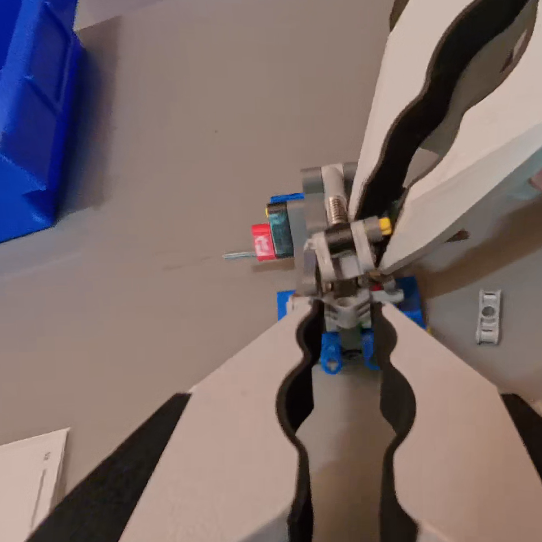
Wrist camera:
<question>Looking at this photo, what's the depth of the grey counter at pixel (159,341)? No need to be exact.</question>
<answer>22 centimeters</answer>
<question>Please tell me whether the small brick assembly at pixel (335,235) or the loose light grey connector at pixel (488,316) is farther from the camera.</question>
<answer>the loose light grey connector</answer>
<question>Length of the straight line joining the spot at (526,283) and the spot at (156,22)? No need to be exact.</question>
<answer>34 centimeters</answer>
<question>Can you tell how far the spot at (294,61) is from the camera? No need to be exact.</question>
<answer>31 centimeters</answer>
<question>What's the distance from my viewpoint to the spot at (156,22)? No need to be exact.</question>
<answer>39 centimeters</answer>
<question>Depth check: is the spot at (397,319) in front of the spot at (227,271) from the camera's point of view? (Y/N)</question>
<answer>Y</answer>
<question>Compute the depth of the spot at (151,60) in camera coordinates. No need to be exact.</question>
<answer>37 centimeters</answer>
<question>For this image, determine the depth of the spot at (316,313). No need to be exact.</question>
<answer>13 centimeters</answer>
